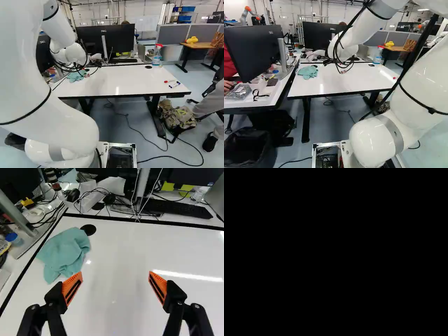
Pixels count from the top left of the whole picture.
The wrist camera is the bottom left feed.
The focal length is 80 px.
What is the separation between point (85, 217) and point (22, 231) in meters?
0.40

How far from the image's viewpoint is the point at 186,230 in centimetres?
45.7

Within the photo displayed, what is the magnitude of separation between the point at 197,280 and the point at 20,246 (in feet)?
2.84

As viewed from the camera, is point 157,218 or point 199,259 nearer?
point 199,259

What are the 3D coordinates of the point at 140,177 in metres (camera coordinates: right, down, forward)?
(0.118, -0.359, 0.375)

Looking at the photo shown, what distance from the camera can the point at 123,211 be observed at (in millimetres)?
518

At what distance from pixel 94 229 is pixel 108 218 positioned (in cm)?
12.4

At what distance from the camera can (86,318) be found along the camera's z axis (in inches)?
10.24

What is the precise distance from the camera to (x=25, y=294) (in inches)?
11.35

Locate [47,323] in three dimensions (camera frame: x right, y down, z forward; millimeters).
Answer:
(-210, 213, 250)

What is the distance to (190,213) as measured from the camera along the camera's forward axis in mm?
500

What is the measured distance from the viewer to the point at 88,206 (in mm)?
515

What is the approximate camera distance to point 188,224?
484mm

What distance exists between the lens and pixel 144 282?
1.037 ft

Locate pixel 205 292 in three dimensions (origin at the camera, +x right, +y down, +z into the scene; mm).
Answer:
(336, 137, 300)

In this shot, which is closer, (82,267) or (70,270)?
(70,270)

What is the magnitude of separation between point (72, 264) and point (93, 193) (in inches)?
19.30

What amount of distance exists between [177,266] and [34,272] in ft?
1.93

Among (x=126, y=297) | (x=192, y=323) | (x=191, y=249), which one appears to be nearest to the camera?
(x=192, y=323)

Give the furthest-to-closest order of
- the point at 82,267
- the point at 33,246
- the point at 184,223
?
the point at 184,223 → the point at 33,246 → the point at 82,267

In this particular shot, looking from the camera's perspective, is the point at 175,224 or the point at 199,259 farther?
the point at 175,224

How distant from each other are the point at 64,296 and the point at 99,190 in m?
0.65

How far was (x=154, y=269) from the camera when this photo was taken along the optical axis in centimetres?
34.2
